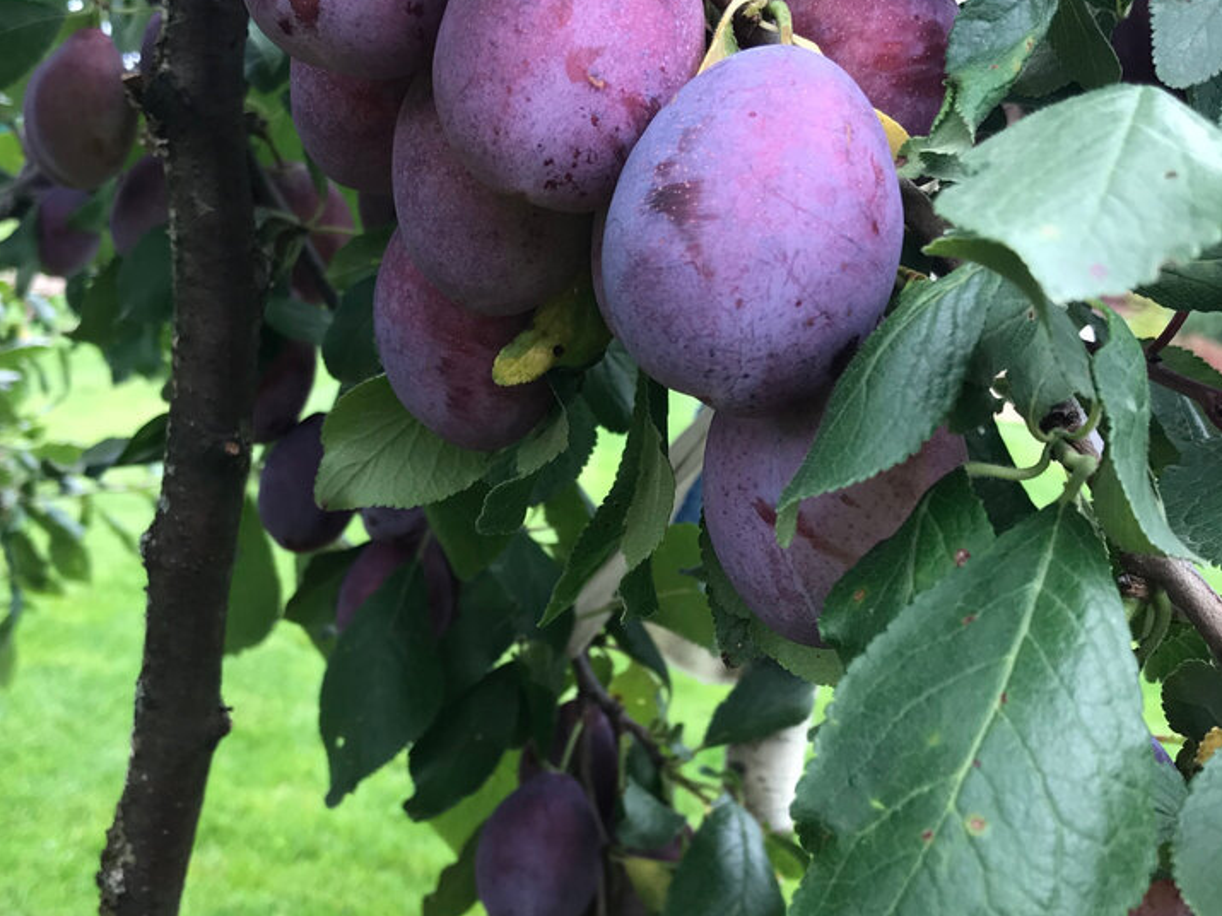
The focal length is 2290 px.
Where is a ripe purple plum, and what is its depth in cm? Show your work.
Position in the image: (756, 231)
Endpoints: (706, 399), (804, 50)
Span in pixels = √((804 − 706)² + (399 − 50)²) = 362 px
True span ≈ 5.0 cm
Depth = focal length × true span ÷ span in pixels = 2290 × 5.0 ÷ 362 = 31.6 cm
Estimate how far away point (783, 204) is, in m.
0.31
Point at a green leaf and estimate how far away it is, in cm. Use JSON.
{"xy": [968, 798], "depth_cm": 29.6}
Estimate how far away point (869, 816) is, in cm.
30.2
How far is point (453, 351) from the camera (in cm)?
39.6
